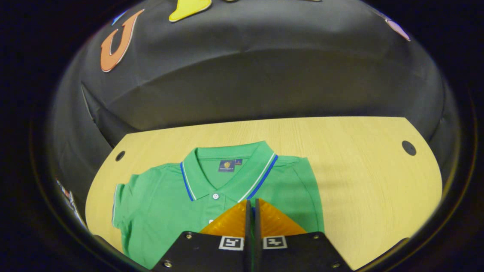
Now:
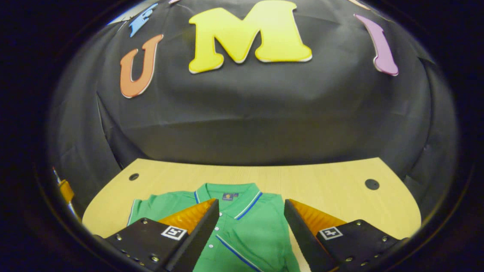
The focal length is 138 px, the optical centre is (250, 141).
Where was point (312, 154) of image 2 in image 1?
[336, 104]
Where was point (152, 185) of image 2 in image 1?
[136, 162]
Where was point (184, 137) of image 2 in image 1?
[167, 94]
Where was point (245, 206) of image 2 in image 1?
[254, 178]
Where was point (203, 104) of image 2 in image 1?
[187, 47]
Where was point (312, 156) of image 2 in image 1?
[335, 107]
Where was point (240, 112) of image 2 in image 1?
[236, 46]
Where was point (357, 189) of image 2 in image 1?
[396, 152]
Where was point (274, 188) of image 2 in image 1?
[294, 148]
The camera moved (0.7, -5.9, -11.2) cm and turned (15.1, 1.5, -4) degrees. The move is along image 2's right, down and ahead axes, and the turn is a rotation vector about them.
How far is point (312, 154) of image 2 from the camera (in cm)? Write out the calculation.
Same point in image 1: (336, 104)
Lens distortion: too large to triangulate
Depth by eye ≈ 41.1 cm
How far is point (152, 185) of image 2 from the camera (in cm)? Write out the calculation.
Same point in image 1: (136, 162)
Lens distortion: too large to triangulate
Depth by eye ≈ 36.3 cm
